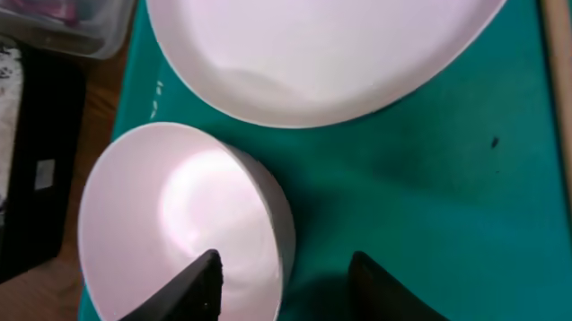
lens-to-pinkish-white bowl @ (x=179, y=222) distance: 0.19 meters.
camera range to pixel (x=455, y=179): 0.13 meters.
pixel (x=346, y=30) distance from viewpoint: 0.15 meters.
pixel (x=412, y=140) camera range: 0.14 meters.
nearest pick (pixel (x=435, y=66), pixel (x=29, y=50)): Pixel (x=435, y=66).
